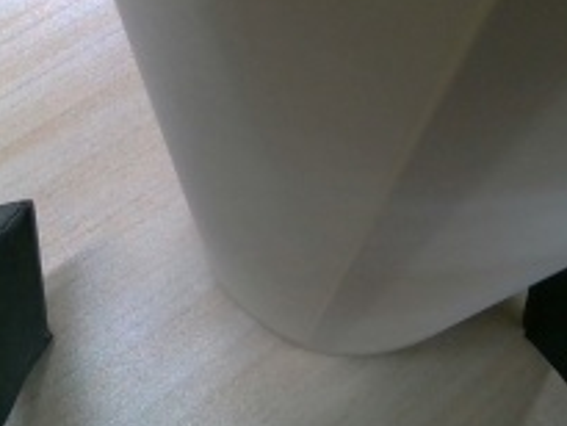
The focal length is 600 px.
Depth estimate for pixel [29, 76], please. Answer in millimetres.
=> 126
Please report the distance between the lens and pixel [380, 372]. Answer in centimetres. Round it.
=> 10
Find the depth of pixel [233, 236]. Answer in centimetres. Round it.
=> 8
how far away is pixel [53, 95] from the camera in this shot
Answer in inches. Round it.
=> 5
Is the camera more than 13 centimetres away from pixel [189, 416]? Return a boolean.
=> False
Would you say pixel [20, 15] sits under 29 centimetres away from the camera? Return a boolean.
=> True
